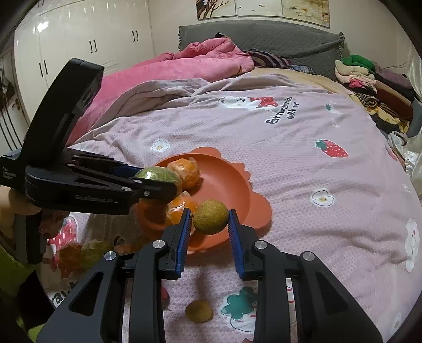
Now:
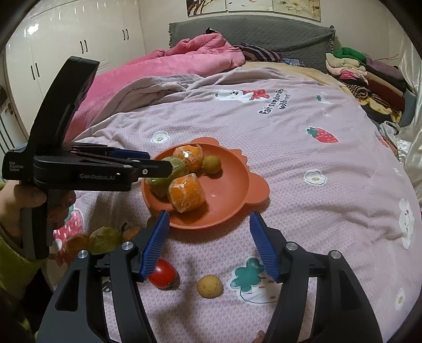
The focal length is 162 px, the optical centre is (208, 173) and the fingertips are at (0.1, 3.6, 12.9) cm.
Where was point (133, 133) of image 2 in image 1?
[133, 140]
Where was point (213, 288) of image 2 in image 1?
[202, 314]
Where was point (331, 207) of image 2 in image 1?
[337, 232]
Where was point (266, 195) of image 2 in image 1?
[268, 218]
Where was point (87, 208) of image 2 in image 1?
[82, 216]
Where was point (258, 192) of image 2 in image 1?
[259, 214]
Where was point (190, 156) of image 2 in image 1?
[183, 172]
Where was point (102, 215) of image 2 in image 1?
[97, 225]
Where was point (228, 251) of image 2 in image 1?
[221, 277]
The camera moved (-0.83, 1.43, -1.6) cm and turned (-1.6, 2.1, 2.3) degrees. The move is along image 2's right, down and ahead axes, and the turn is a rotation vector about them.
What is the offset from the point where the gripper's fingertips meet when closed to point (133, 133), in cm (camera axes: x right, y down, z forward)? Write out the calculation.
In image 1: (133, 140)
Lens distortion: too large to triangulate
Depth by eye ≈ 29.7 cm
Right of the camera ≈ -15.3 cm
Down from the camera ≈ -8.2 cm
From the fingertips = (right, down, depth) − fingertips = (-15.3, -8.2, 29.7) − (0.1, 3.6, 12.9) = (-15.4, -11.8, 16.8) cm
Between the fingers? no
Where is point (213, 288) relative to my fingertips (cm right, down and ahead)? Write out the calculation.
In image 1: (202, 314)
Lens distortion: too large to triangulate
Depth by eye ≈ 11.5 cm
Right of the camera ≈ 0.4 cm
Down from the camera ≈ 9.9 cm
From the fingertips = (right, down, depth) − fingertips = (0.4, 9.9, 11.5) − (0.1, 3.6, 12.9) = (0.3, 6.3, -1.4) cm
Between the fingers? no
